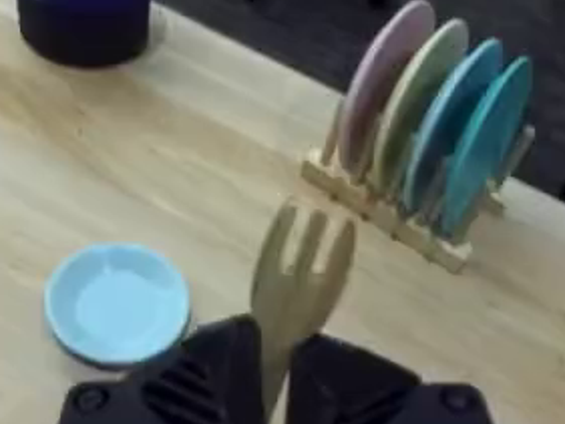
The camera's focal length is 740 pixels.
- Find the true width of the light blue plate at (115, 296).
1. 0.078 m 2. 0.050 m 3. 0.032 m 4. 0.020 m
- 1
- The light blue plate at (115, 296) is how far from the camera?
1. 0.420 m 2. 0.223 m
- 1
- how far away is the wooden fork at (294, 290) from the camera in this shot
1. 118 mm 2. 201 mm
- 2
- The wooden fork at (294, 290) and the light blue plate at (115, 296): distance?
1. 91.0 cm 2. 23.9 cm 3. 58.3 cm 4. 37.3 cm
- 2
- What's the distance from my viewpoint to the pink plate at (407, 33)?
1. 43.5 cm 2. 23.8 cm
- 1
